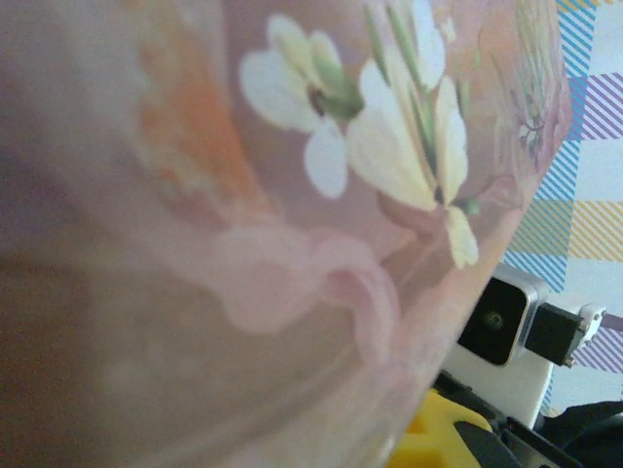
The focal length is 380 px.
Operator: The spot at [585, 435] and the spot at [574, 99]: which of them is farther from the lens? Reply in plain English.
Robot: I'd go with the spot at [574, 99].
Operator: Find out if the spot at [604, 358] is farther than 100 centimeters from the camera
Write 1 for yes and 0 for no.
Robot: 0
Operator: please estimate depth for the spot at [479, 360]
Reply in plain English.
Robot: Maybe 18.7 centimeters.
Operator: What is the direct line distance between the spot at [499, 407] and the spot at [604, 358]? Reply in plain English.
Robot: That's roughly 54.4 centimeters.
